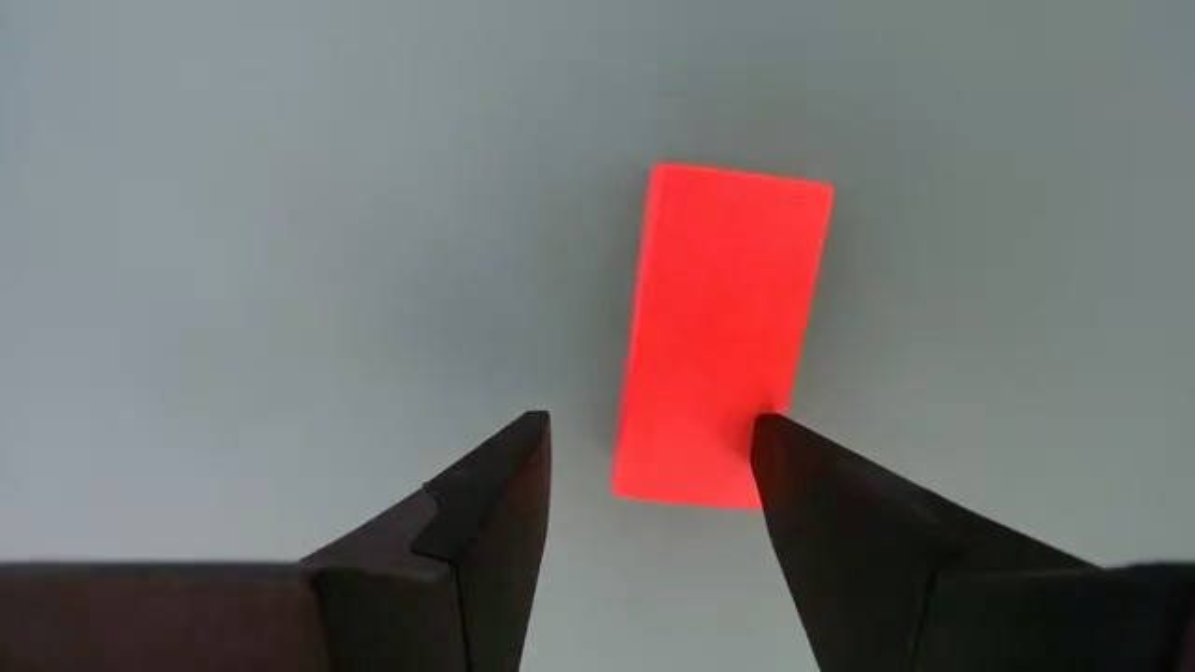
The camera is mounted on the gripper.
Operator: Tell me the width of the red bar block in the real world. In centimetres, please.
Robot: 3.2
